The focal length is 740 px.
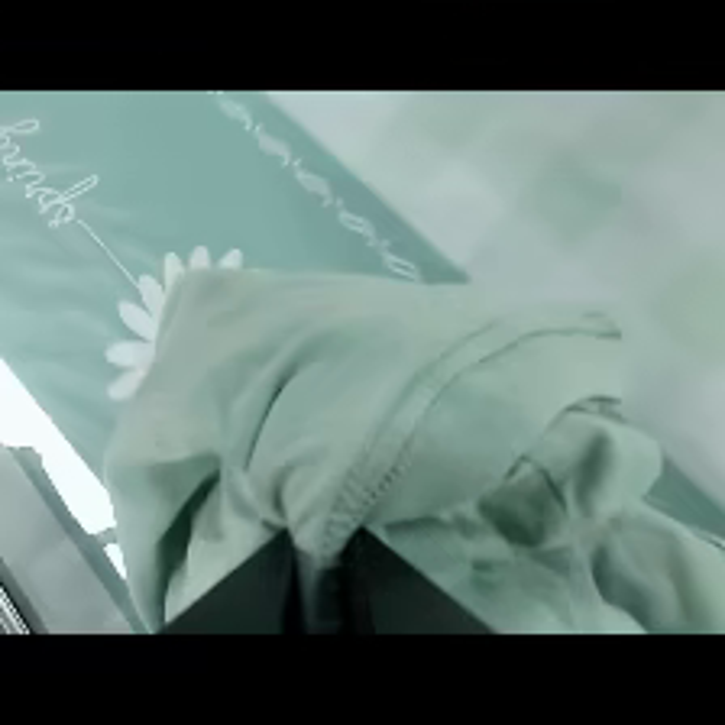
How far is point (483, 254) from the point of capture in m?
0.38

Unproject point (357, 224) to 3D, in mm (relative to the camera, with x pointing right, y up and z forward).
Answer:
(24, 99, 412)

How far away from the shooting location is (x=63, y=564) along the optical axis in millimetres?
435

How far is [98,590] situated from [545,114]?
0.35 metres

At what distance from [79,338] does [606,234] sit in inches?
12.07

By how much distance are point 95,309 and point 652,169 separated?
317 mm

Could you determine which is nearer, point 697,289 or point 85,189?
point 697,289

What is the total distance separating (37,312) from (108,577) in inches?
6.95

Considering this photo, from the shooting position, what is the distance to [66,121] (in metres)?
0.49

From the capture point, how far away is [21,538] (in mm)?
451

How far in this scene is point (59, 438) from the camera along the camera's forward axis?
1.492 feet

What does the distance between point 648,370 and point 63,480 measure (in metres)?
0.33

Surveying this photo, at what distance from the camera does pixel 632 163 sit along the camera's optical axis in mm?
360

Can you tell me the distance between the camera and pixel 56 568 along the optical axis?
0.44 metres

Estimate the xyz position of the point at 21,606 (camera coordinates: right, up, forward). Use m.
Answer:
(-0.172, -0.119, 0.434)

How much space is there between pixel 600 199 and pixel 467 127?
0.08 m

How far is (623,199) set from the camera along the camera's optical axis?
0.36 m

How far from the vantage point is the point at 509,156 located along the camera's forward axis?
15.13 inches

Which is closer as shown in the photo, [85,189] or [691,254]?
[691,254]

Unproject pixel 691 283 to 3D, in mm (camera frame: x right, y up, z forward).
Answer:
(173, 55, 343)

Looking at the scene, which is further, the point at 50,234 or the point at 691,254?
the point at 50,234
